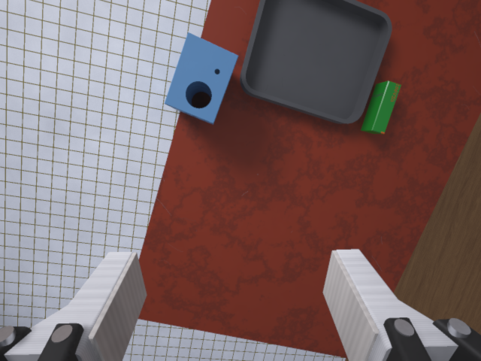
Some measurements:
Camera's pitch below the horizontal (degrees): 76 degrees
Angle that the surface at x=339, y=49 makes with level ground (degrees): 0 degrees
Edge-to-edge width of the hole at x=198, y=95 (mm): 23 millimeters
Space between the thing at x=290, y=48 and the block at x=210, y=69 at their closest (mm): 9 millimeters
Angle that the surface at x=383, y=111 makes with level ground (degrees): 1 degree
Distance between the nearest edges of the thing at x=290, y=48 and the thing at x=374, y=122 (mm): 13 millimeters
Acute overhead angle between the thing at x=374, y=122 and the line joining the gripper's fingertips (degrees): 76 degrees
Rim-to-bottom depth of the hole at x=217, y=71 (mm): 8 millimeters
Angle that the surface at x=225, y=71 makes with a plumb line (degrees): 90 degrees
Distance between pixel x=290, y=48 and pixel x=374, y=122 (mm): 129 millimeters
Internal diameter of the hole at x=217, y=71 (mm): 5 millimeters
